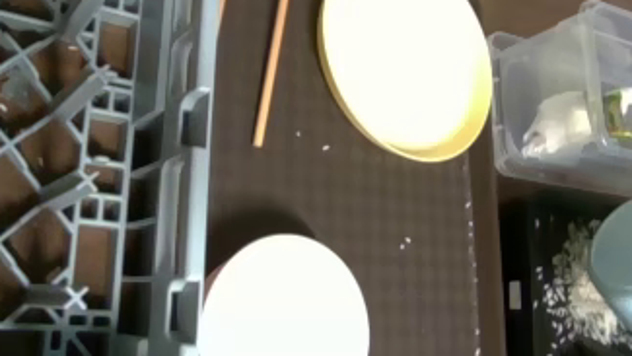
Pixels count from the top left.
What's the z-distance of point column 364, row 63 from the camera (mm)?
513
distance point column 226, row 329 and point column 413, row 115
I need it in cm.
24.2
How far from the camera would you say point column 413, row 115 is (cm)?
53.4
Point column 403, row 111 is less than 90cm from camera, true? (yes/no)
Yes
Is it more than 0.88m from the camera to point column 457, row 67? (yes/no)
No
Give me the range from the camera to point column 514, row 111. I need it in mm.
605
